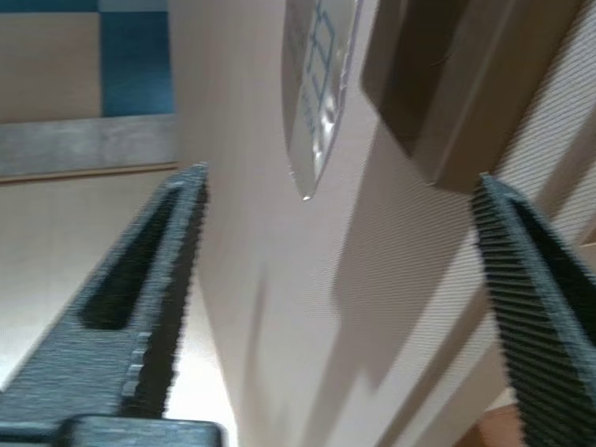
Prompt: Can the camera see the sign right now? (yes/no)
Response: yes

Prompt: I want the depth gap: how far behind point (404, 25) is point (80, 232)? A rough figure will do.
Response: About 104 centimetres.

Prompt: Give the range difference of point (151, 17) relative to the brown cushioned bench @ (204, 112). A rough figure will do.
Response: No brown cushioned bench in view, so I can't say.

